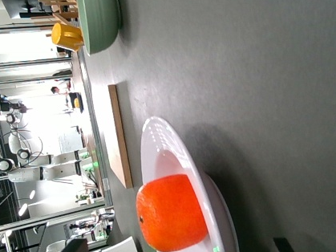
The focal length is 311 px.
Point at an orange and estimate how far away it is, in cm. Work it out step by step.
Position in the image: (169, 213)
Opposite edges: (158, 179), (181, 249)
Span in the image = sqrt((181 - 158)**2 + (249 - 179)**2) = 74 px
True span ~ 6.3 cm
Distance = focal length * true span / span in the image = 311 * 6.3 / 74 = 26.5 cm
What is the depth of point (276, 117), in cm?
16.7
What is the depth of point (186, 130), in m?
0.305
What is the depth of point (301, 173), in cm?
15.6
